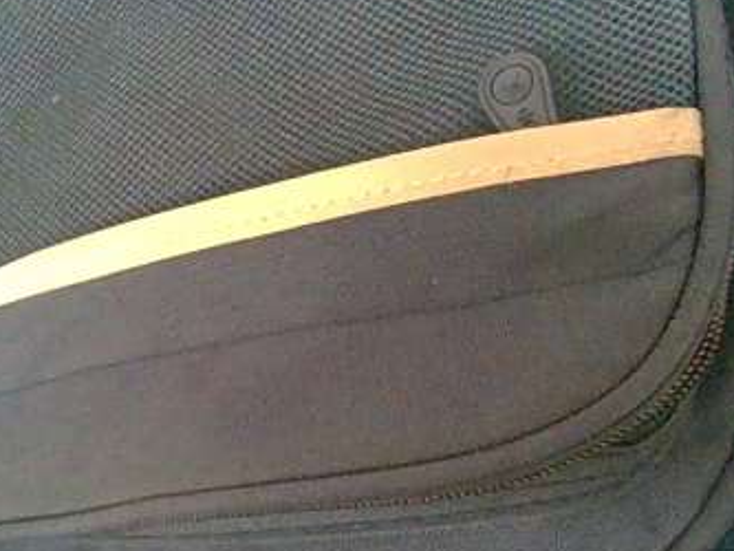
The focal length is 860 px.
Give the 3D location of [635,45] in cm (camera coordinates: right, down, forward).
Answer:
(5.2, -4.4, 17.5)

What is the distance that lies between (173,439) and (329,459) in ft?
0.115

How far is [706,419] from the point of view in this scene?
0.162 m

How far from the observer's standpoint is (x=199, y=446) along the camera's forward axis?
0.177 metres

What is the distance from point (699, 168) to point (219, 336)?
0.098 metres

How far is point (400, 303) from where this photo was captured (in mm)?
173

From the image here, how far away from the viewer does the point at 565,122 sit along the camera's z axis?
0.171 metres

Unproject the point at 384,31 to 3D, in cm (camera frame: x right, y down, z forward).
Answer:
(0.3, -5.3, 19.3)

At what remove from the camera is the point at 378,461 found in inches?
6.59

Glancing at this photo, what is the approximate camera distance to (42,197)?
0.664ft

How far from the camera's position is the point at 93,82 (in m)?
0.206

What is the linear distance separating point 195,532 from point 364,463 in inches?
1.79

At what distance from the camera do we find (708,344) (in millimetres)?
159

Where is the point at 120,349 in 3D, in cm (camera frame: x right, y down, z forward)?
(-5.4, 1.6, 18.5)

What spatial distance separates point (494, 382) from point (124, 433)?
80 millimetres

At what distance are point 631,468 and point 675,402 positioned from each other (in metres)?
0.015

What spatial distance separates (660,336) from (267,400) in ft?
0.249

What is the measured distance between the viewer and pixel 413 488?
0.164 meters
